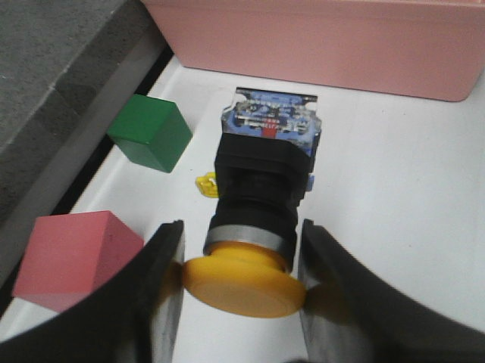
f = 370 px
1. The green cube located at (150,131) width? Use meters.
~0.063 meters
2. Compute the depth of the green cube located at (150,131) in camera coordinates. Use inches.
~12.0 inches
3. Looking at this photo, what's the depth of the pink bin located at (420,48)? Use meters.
~0.280 meters
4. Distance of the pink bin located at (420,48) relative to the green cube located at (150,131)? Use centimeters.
~21.7 centimeters
